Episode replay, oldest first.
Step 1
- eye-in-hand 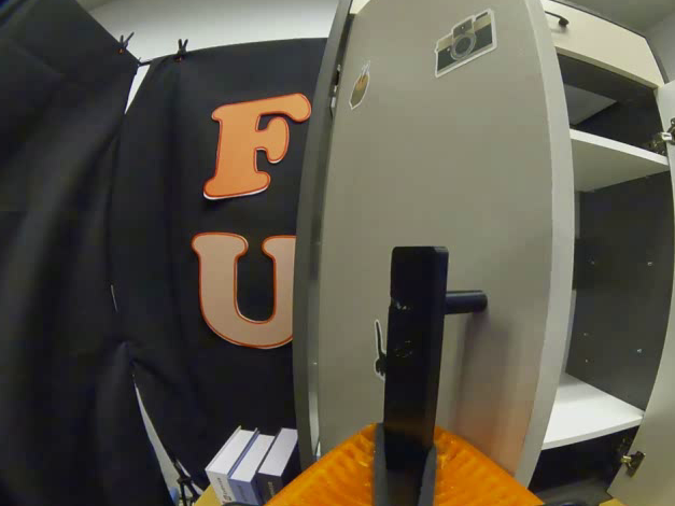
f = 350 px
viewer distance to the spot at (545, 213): 9.3 centimetres
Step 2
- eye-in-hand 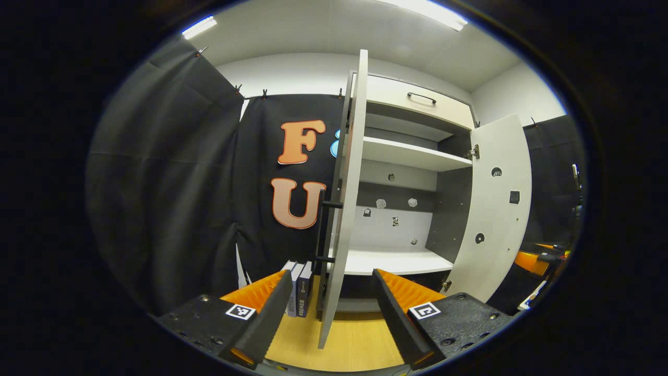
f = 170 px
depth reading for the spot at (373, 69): 103.3 centimetres
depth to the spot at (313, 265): 61.9 centimetres
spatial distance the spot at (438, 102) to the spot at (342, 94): 73.9 centimetres
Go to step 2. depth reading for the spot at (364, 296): 57.4 centimetres
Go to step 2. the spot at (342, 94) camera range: 100.0 centimetres
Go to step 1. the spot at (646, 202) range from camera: 40.7 centimetres
